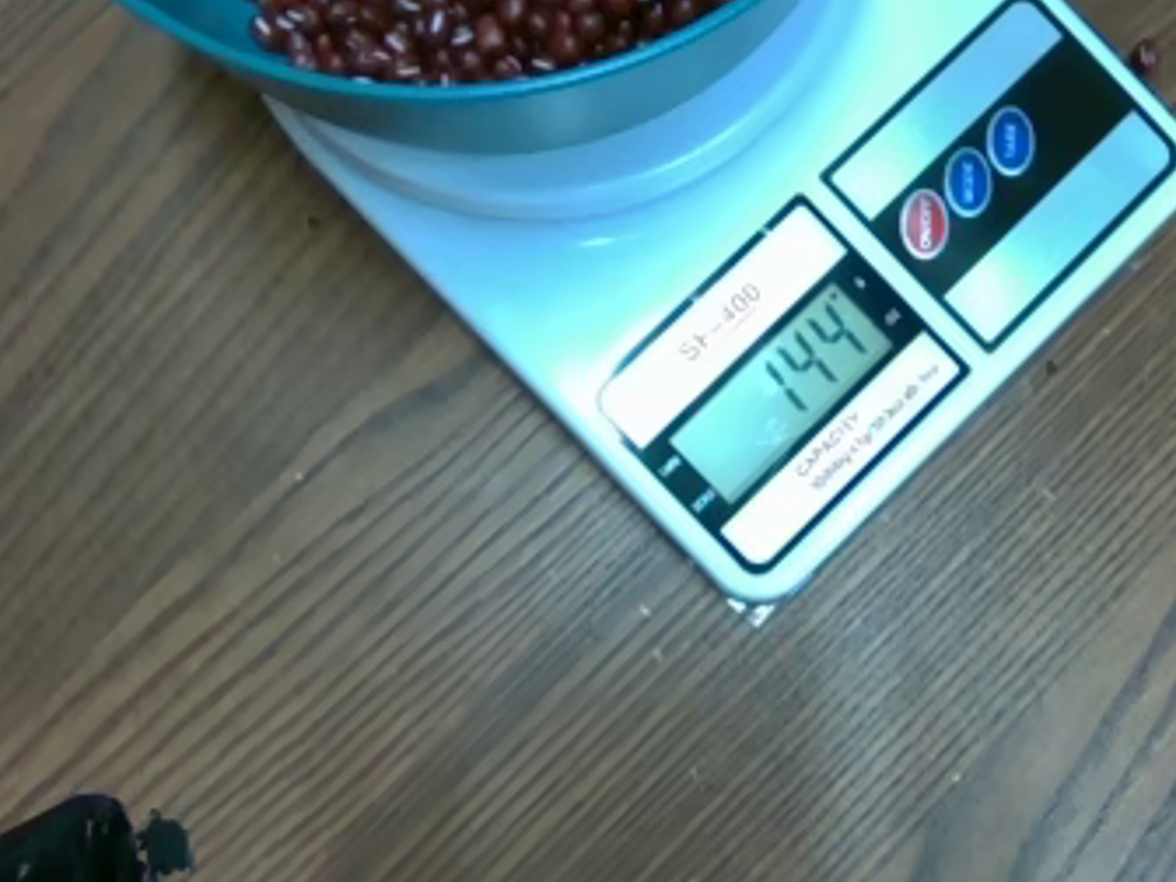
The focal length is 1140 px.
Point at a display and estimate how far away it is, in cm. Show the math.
Position in the image: (806, 369)
Edges: (700, 473), (861, 312)
Size in the image = sqrt((861 - 700)**2 + (473 - 312)**2) = 228 px
Actual size ~ 5.1 cm
Depth = focal length * actual size / size in the image = 1140 * 5.1 / 228 = 25.5 cm
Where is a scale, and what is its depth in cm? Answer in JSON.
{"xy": [764, 281], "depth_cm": 25.5}
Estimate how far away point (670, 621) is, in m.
0.263
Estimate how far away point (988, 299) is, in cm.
25.8
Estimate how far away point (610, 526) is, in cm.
26.6
